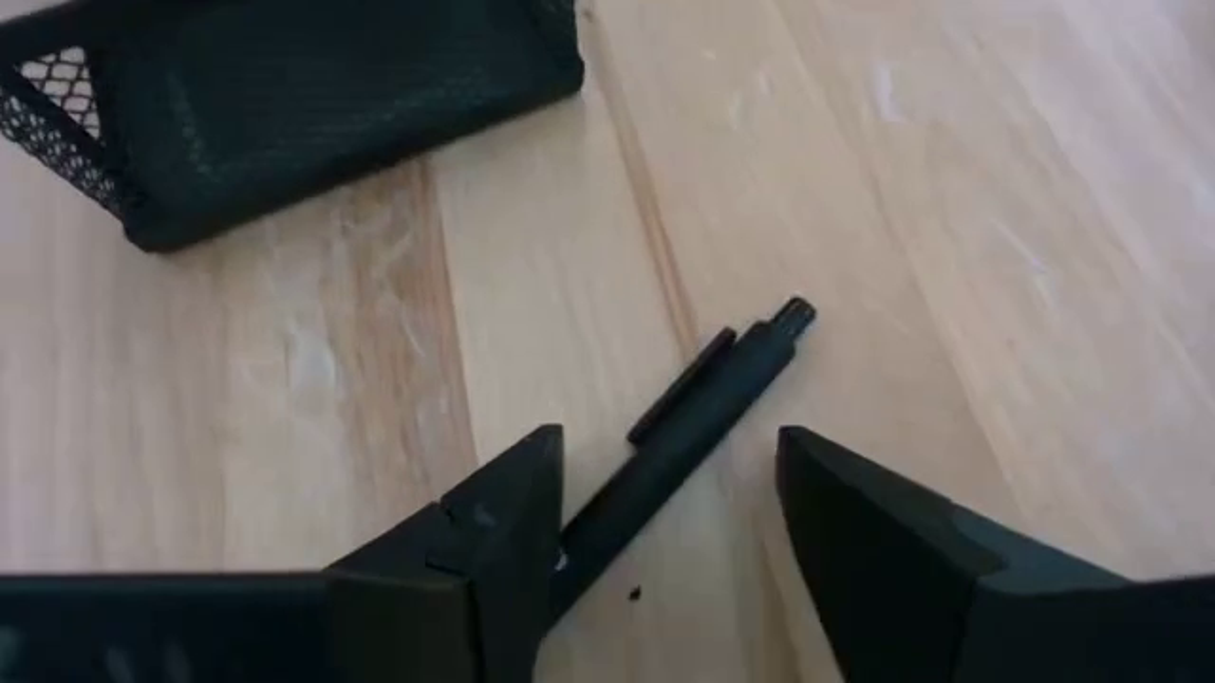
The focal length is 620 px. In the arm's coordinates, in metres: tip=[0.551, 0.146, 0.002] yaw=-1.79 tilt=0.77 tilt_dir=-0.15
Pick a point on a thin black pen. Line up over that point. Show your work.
Thin black pen: at (731, 370)
Spot straight below the gripper: (670, 452)
Error right in the image ≈ 0.012 m
Error up in the image ≈ 0.015 m
Image right, in the arm's axes = (cos(yaw), sin(yaw)) = (cos(-1.79), sin(-1.79)) = (-0.217, -0.976)
Image up, in the arm's axes = (-sin(yaw), cos(yaw)) = (0.976, -0.217)
Move = error right · image right + error up · image up = 0.012 · (-0.217, -0.976) + 0.015 · (0.976, -0.217) = (0.012, -0.015) m
Goal = tip + move = (0.551, 0.146) + (0.012, -0.015) = (0.563, 0.131) m
Length of the move = √(0.012² + (-0.015)²) = 0.019 m
Already lined up (within 0.02 m)? 0.019 < 0.02, so yes
